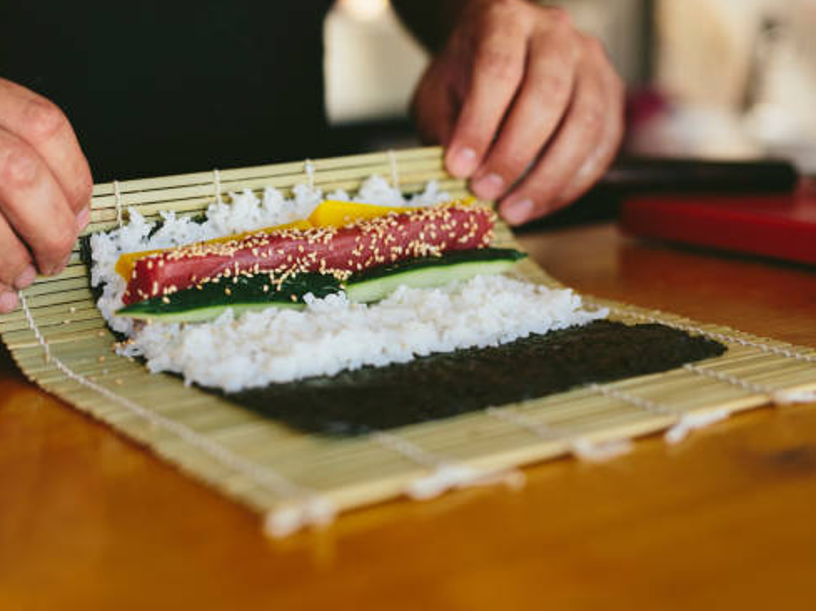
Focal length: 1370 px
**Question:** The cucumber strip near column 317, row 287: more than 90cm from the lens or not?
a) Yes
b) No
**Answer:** b

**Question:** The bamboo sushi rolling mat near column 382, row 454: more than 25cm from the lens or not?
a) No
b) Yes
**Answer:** b

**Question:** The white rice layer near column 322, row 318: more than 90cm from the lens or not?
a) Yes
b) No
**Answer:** b

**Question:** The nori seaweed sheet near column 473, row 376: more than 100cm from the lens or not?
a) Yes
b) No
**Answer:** b

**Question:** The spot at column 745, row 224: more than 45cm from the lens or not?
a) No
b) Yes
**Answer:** b

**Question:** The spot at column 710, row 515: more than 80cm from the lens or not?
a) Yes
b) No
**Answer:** b

